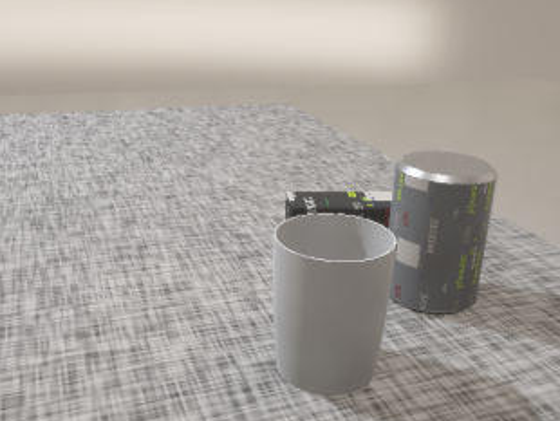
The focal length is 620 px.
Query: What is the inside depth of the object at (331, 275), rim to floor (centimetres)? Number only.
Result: 8.4
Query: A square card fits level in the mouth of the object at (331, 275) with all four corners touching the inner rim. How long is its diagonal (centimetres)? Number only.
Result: 7.1
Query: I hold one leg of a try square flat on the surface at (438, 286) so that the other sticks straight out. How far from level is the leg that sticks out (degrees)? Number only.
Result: 0
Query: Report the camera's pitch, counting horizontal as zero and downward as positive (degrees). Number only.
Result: 21
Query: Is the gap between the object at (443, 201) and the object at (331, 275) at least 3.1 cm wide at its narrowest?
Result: Yes.
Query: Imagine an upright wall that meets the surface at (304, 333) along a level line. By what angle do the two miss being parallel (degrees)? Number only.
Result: 3
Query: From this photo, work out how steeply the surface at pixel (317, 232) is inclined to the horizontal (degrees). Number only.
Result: 90
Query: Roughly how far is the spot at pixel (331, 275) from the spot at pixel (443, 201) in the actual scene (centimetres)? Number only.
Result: 13.3
